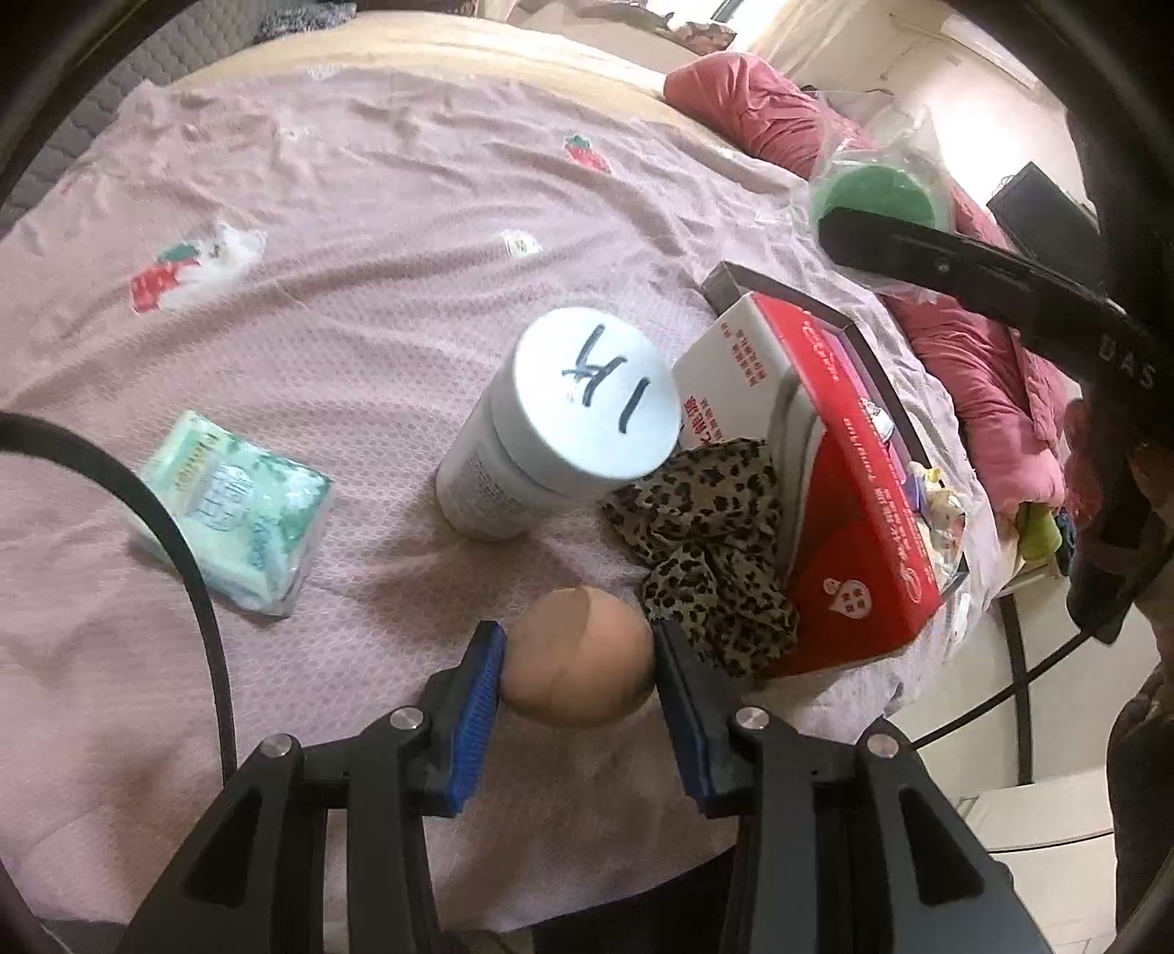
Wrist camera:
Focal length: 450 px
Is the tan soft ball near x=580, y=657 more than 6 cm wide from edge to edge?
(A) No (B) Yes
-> (A) No
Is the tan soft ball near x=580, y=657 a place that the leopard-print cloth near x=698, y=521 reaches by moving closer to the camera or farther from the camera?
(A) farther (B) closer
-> (B) closer
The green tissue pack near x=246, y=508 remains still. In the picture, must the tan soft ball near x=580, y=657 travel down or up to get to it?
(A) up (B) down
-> (A) up
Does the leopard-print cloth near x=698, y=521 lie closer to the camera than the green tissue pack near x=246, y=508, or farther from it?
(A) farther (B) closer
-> (A) farther
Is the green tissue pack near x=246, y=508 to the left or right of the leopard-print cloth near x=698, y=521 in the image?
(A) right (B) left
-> (B) left
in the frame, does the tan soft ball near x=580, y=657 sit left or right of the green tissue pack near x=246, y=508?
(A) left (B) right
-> (B) right
